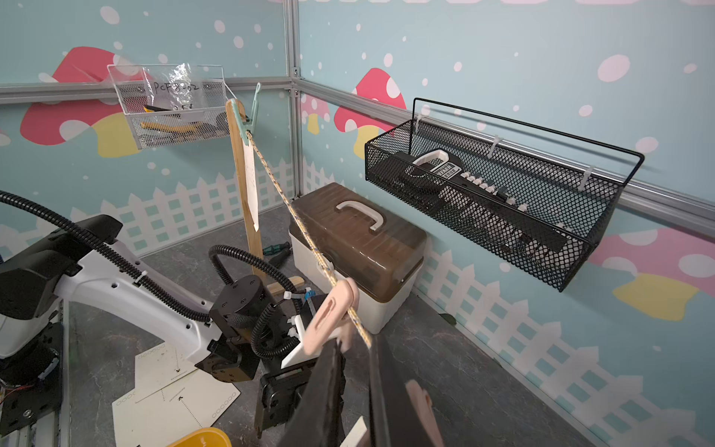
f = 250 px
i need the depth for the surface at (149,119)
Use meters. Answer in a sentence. From where the picture was taken, the surface at (149,119) is about 0.552 m away.
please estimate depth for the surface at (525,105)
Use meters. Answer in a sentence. The photo places the surface at (525,105) at a depth of 0.434 m.
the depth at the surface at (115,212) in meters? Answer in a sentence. The surface at (115,212) is at a depth of 0.708 m.
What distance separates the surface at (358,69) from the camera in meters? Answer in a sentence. From the lens, the surface at (358,69) is about 0.685 m away.
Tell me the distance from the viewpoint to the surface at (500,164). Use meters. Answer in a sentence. From where the picture was taken, the surface at (500,164) is about 0.452 m away.
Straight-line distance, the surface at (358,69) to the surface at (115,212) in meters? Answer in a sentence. The Euclidean distance from the surface at (358,69) to the surface at (115,212) measures 0.779 m.
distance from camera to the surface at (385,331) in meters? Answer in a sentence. Measured from the camera, the surface at (385,331) is 0.620 m away.
